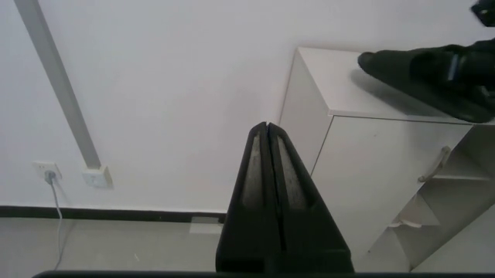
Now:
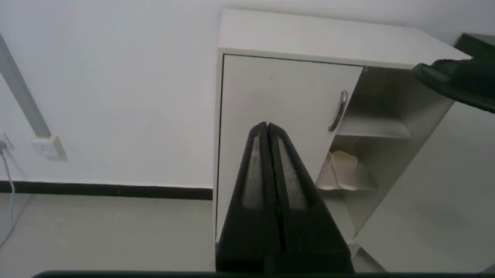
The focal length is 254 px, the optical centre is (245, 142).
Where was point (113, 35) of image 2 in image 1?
[177, 71]
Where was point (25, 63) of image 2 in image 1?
[85, 99]
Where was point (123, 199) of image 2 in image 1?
[166, 225]
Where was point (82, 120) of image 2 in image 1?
[134, 152]
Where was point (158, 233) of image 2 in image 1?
[205, 262]
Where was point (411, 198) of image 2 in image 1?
[490, 241]
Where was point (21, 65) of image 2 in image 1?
[80, 101]
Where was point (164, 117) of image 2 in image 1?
[217, 149]
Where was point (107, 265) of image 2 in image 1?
out of view
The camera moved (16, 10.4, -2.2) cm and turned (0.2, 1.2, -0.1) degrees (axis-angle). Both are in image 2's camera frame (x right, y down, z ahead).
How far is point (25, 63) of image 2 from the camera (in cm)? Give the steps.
Match in image 1: (85, 99)
Lens distortion: small
Corrected for the turn = (85, 99) rotated by (-0.2, -1.2, 0.1) degrees = (78, 99)
Parallax in x = 78 - 25 = 53 px
Pixels from centre = 78 - 245 = -167 px
Depth = (focal length * move right - pixels from centre * move ahead) / parallax = (254 * 16 - (-167) * (-2.2)) / 53 = (4064 - 367.4) / 53 = 3696.6 / 53 = 69.7 cm
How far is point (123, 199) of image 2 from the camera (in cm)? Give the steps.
Match in image 1: (166, 225)
Lens distortion: small
Corrected for the turn = (166, 225) rotated by (-0.2, -1.2, 0.1) degrees = (160, 226)
Parallax in x = 160 - 123 = 37 px
Pixels from centre = 160 - 245 = -85 px
Depth = (focal length * move right - pixels from centre * move ahead) / parallax = (254 * 16 - (-85) * (-2.2)) / 37 = (4064 - 187) / 37 = 3877 / 37 = 104.8 cm
